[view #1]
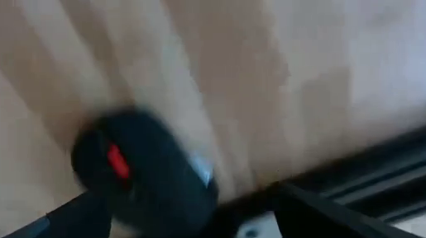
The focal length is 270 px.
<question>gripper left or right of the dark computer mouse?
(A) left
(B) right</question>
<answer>B</answer>
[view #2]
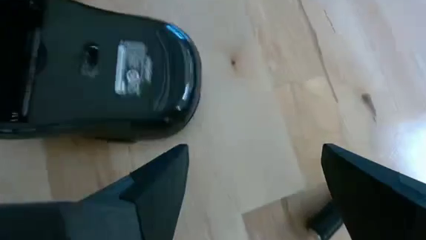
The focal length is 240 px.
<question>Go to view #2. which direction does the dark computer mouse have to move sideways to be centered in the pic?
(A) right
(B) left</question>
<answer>A</answer>
